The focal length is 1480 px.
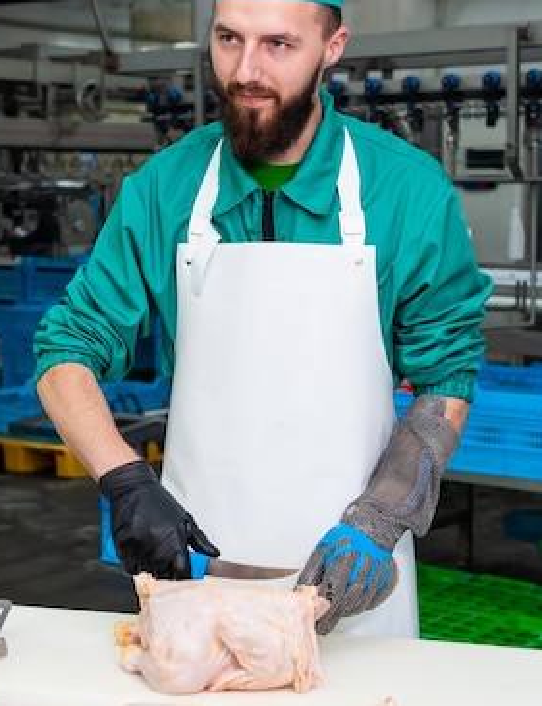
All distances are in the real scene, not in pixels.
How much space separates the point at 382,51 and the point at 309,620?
4.57 metres

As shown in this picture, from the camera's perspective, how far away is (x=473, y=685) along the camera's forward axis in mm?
2012

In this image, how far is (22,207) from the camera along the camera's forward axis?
8.48 m

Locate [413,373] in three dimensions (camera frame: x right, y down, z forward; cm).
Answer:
(25, 4, 261)

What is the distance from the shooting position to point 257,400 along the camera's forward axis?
260cm

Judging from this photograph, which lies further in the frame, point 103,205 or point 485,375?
point 103,205

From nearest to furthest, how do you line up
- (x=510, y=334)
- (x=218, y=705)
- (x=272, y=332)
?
(x=218, y=705)
(x=272, y=332)
(x=510, y=334)

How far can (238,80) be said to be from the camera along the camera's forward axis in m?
2.41

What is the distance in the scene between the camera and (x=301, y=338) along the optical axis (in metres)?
2.57

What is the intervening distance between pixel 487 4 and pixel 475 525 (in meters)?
5.32

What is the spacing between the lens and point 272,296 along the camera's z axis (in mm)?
2556

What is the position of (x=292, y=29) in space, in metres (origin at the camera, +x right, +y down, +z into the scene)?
(0.03, -0.52, 2.42)

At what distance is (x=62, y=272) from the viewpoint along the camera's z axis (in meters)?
9.88

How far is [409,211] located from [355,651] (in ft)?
2.65

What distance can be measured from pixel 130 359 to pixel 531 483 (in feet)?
10.5

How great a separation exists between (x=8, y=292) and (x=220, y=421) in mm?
7751

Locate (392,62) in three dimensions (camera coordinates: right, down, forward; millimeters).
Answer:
(560, -1340, 6950)

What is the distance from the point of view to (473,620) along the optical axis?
521cm

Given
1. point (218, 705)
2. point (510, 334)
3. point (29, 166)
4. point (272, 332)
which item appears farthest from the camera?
point (29, 166)

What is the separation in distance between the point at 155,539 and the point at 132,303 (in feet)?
1.94

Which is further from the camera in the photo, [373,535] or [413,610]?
[413,610]

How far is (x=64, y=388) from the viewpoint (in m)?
2.45

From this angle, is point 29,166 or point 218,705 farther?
point 29,166
